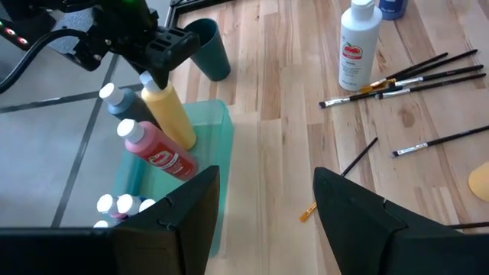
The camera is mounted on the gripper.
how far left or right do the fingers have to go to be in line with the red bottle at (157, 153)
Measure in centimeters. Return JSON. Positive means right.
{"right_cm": -13.6}

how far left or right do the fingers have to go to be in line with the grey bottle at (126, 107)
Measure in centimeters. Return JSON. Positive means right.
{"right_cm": -19.6}

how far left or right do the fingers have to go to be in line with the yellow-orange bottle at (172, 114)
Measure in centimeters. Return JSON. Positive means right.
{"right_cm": -13.1}

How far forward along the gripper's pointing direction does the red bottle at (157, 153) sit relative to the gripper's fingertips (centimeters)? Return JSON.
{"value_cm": 22.2}

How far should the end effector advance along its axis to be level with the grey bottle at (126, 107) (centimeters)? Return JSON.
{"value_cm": 27.8}

